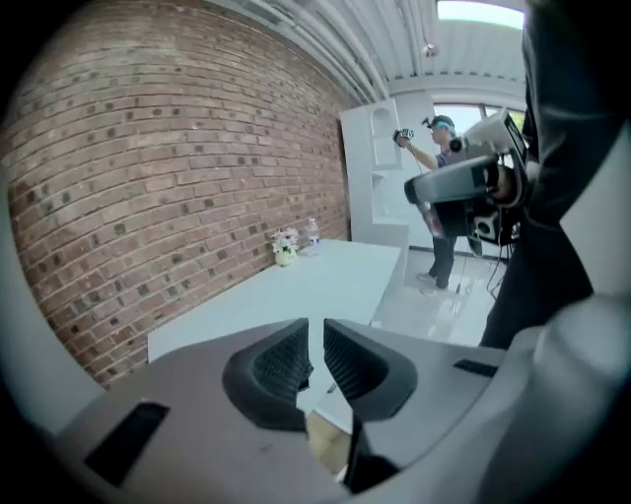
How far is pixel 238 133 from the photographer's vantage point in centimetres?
55.3

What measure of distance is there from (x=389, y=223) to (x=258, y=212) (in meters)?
1.215

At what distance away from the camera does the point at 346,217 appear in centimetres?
162.6

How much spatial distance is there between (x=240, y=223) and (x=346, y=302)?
0.582 meters

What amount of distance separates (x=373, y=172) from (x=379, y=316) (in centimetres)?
138.7

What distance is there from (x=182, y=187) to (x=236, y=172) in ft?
0.811

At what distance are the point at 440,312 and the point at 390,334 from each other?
1.693 m

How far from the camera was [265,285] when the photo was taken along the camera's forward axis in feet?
2.111

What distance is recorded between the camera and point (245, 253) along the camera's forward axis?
69.9 cm

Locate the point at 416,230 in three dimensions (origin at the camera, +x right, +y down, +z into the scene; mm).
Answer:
(1722, -325, 2273)

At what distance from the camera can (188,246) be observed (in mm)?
478

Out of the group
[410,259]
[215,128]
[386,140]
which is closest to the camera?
[215,128]

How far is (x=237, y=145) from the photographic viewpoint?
56.6 centimetres

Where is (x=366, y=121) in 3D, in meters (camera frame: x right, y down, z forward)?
(0.468, -1.213, 1.105)

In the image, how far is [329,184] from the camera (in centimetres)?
126.2

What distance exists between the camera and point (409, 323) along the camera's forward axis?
3.724ft

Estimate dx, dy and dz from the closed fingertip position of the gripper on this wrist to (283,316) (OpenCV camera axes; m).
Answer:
(-0.118, 0.170, 0.353)

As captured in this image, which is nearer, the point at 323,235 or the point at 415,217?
the point at 323,235

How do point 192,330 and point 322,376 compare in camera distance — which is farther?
point 192,330

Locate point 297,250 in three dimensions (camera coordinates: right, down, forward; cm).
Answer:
(-13.3, 0.6, 100.9)

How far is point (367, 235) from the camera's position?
1552 millimetres

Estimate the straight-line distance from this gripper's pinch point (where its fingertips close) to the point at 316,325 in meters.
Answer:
0.355

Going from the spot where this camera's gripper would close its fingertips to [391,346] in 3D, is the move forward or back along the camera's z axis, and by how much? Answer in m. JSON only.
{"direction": "back", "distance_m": 0.046}

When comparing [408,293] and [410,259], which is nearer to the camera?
[408,293]

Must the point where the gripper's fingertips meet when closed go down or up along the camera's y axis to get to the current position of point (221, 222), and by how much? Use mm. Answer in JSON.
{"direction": "up", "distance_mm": 170}

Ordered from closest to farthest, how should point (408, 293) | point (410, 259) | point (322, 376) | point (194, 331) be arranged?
point (322, 376) → point (194, 331) → point (408, 293) → point (410, 259)

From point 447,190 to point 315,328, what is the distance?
1.429 ft
